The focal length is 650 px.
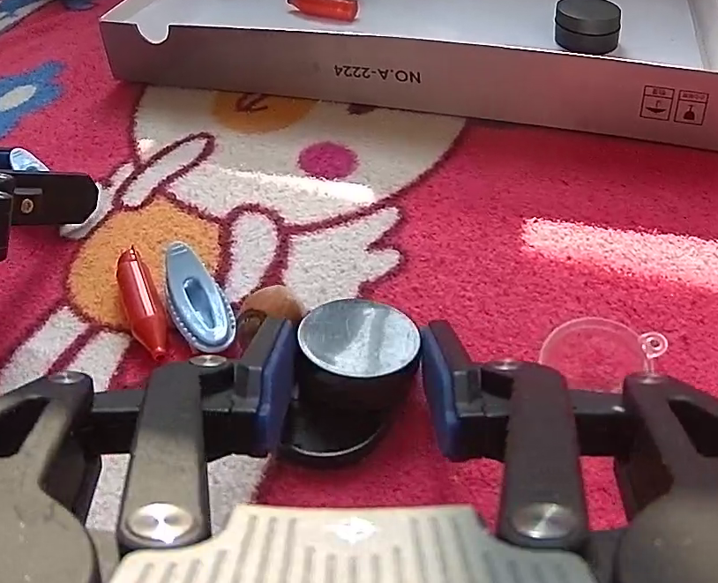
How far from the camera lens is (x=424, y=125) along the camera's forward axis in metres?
0.262

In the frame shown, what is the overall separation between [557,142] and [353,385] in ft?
0.492

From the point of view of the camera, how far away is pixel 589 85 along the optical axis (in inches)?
9.05

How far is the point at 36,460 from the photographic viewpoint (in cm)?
6.8

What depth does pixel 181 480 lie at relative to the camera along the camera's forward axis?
70mm

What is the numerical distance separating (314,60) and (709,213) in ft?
0.558

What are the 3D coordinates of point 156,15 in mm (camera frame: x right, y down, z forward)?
(-112, -148, 326)

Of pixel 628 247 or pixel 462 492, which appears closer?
pixel 462 492

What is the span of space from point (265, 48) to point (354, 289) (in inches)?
4.96

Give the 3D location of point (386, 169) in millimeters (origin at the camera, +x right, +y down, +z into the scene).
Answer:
(10, -45, 244)

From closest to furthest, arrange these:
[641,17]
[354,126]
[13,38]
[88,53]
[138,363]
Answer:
[138,363]
[354,126]
[641,17]
[88,53]
[13,38]

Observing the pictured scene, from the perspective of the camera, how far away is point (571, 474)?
70 millimetres

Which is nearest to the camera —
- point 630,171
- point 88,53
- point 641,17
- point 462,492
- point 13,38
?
point 462,492

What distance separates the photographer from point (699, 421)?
80 millimetres

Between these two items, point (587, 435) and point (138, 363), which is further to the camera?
point (138, 363)

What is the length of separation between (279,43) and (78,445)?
22.1 cm

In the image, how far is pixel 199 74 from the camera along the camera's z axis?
290mm

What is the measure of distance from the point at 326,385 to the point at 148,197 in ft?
0.442

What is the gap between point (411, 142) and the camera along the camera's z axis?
10.03 inches

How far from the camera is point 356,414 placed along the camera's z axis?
0.516 feet

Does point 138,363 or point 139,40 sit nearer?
point 138,363

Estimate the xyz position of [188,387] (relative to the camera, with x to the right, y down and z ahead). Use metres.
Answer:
(-0.024, 0.014, 0.093)

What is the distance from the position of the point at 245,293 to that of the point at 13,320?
8.3cm
